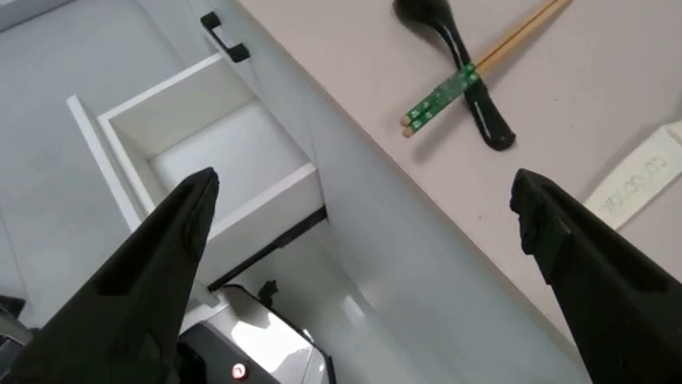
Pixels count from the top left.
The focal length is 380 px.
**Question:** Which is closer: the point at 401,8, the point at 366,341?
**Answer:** the point at 401,8

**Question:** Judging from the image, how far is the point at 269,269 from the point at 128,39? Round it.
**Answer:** around 106 cm

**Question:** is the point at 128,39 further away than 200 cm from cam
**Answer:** nope

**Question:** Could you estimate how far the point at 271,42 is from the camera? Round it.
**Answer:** around 33 cm

